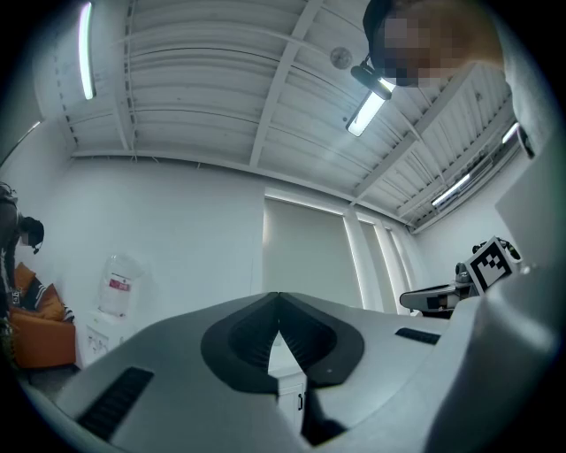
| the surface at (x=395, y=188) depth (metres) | 2.313 |
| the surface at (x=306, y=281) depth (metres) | 1.507 |
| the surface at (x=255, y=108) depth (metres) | 1.176 |
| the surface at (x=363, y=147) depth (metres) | 1.614 |
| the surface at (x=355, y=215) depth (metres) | 2.389 |
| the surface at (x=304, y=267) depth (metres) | 1.597 |
